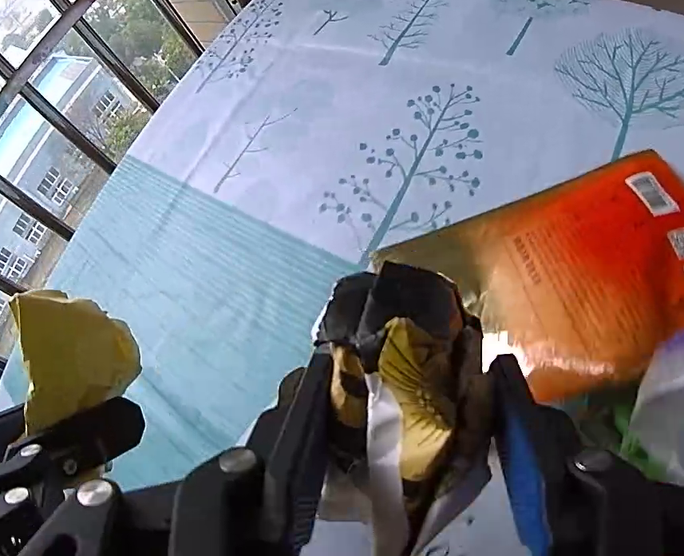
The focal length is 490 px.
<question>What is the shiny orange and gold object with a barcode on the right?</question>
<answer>It looks like a packet or bag with printed text on it.</answer>
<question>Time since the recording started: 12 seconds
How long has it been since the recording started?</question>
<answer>It has been 12 seconds since the recording started.</answer>
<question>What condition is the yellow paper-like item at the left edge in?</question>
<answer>Crumpled</answer>
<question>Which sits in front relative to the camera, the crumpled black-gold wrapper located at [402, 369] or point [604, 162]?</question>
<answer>the crumpled black-gold wrapper located at [402, 369]</answer>
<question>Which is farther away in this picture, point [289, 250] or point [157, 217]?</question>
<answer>point [157, 217]</answer>
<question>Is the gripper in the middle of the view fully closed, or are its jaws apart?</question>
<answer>Its jaws are apart, with a crumpled item between them.</answer>
